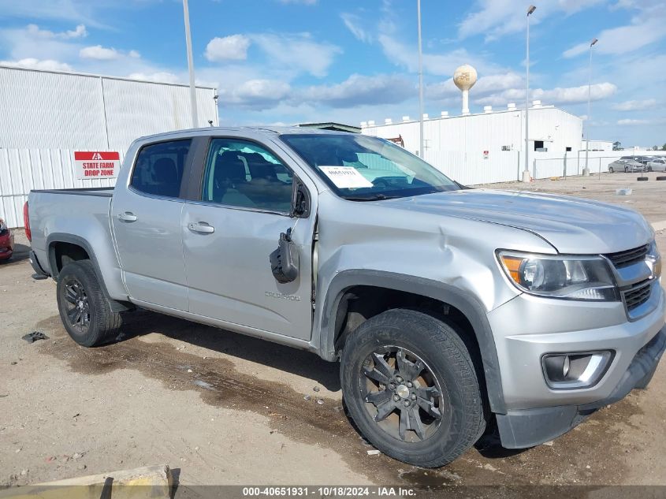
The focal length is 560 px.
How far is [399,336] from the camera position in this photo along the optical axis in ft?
9.78

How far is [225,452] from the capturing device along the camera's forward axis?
3371 millimetres

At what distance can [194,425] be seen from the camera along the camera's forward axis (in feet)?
12.2

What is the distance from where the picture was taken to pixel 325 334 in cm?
335

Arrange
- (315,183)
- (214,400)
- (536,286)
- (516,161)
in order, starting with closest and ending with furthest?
(536,286) < (315,183) < (214,400) < (516,161)

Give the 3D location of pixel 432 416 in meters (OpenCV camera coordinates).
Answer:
(0.54, 0.91, 3.03)

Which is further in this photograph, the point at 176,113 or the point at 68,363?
the point at 176,113

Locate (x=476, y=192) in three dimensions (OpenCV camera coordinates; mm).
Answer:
(999, -395, 3898)

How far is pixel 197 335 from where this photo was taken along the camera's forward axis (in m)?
5.73

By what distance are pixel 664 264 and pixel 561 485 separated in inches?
253

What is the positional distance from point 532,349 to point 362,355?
3.19 ft

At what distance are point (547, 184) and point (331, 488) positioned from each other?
36848mm

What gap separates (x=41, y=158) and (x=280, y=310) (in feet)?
49.2

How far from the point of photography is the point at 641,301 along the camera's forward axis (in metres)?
2.92

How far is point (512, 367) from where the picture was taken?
2.62 meters

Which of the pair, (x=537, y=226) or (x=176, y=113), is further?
(x=176, y=113)

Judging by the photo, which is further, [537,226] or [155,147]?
[155,147]

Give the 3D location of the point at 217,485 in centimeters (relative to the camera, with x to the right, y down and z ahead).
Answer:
(-62, 127, 303)

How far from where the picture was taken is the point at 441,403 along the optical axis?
2.92 metres

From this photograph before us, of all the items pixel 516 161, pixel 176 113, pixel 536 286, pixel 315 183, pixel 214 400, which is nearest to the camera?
pixel 536 286

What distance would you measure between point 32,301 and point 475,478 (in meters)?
6.36

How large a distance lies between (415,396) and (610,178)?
43828 mm

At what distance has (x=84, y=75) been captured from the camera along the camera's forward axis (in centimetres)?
2392
